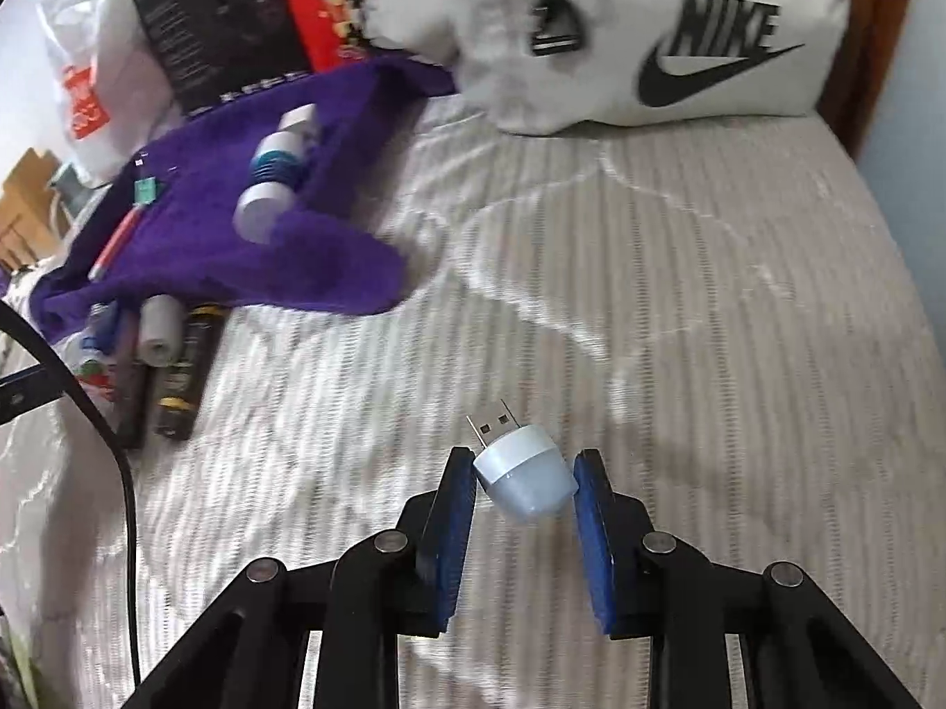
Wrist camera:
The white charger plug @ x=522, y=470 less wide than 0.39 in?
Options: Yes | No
No
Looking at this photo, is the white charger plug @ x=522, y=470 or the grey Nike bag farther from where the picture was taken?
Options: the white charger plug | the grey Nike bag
the grey Nike bag
